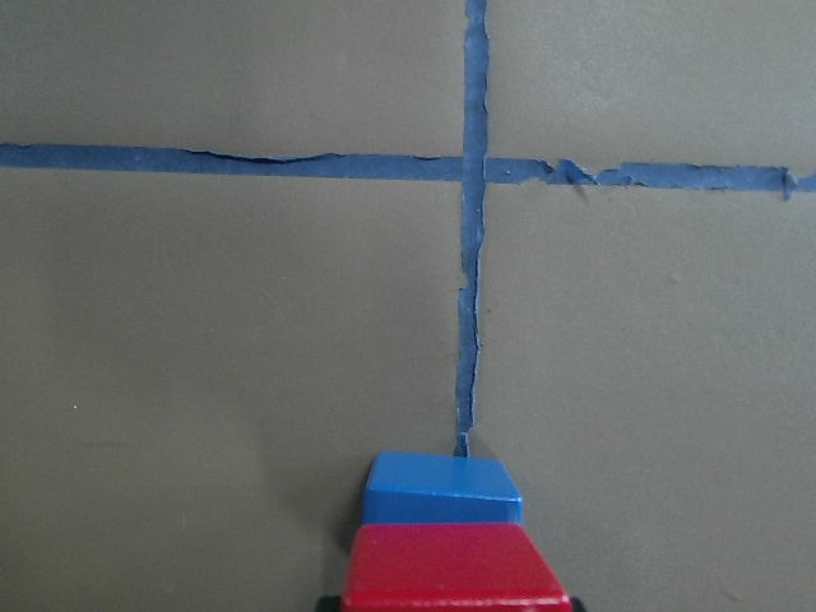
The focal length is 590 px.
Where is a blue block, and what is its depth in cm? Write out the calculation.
Pixel: (412, 487)
Endpoints: (366, 488), (517, 488)
Span in the image = 517 − 366 = 151 px
True span ≈ 4.9 cm
Distance = focal length × true span / span in the image = 590 × 4.9 / 151 = 19.1 cm
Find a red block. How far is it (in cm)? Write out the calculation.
Pixel: (429, 568)
Endpoints: (349, 568), (548, 568)
Span in the image = 548 − 349 = 199 px
True span ≈ 4.9 cm
Distance = focal length × true span / span in the image = 590 × 4.9 / 199 = 14.5 cm
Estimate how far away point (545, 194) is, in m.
0.236
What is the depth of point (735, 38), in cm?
23.7
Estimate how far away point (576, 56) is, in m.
0.237
